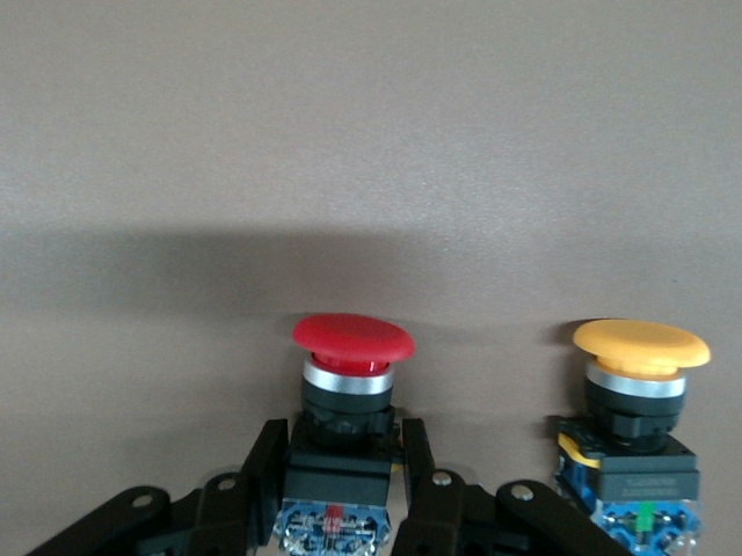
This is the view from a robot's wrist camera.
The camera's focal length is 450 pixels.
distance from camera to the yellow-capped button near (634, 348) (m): 0.14
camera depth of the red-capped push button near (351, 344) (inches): 5
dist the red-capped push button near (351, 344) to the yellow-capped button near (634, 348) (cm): 9
